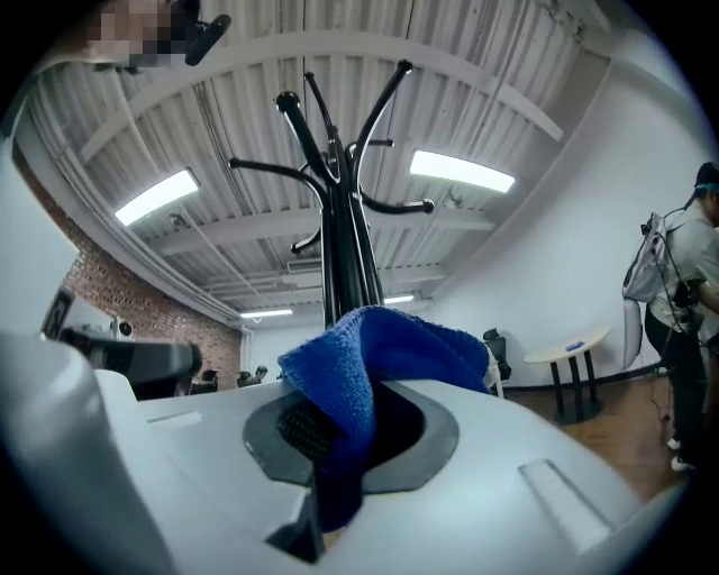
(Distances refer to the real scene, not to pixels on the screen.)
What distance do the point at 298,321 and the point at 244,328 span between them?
1.525 metres

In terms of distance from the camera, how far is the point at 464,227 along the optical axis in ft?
7.563

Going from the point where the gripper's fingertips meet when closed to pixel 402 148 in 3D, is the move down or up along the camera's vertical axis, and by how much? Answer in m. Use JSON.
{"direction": "up", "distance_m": 1.474}

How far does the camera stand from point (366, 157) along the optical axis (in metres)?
1.542

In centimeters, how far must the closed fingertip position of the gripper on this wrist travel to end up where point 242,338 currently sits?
559.7

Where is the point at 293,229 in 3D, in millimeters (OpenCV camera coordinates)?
(-770, -668, 1956)

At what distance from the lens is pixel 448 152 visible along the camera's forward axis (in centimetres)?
149.7

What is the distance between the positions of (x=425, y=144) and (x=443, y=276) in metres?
2.977

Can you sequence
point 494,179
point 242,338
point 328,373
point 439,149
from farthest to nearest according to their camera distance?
1. point 242,338
2. point 439,149
3. point 494,179
4. point 328,373

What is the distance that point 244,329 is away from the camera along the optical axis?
4.074 m

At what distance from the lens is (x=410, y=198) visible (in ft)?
6.863

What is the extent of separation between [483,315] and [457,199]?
2334 millimetres

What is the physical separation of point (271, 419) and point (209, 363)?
183.50 inches

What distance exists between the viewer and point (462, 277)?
323.3 cm

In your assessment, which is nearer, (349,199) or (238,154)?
(349,199)

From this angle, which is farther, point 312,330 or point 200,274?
point 312,330

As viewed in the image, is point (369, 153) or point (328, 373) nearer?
point (328, 373)

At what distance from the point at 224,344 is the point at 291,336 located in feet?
5.990

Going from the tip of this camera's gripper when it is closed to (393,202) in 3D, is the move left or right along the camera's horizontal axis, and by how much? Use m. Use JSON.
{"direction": "right", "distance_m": 0.504}

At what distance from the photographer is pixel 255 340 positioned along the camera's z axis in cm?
433.2

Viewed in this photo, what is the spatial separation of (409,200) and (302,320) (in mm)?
3999

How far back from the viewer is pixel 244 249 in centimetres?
248.5

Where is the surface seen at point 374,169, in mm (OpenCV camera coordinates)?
(197, -1277, 1666)

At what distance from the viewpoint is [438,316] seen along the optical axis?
13.686 ft

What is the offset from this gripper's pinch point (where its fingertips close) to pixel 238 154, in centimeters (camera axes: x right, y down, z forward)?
(-117.3, -135.3, 113.7)

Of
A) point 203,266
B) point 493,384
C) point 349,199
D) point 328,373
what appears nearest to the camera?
point 328,373

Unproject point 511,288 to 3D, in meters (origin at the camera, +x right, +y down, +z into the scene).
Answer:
(2.436, 0.060, 2.129)
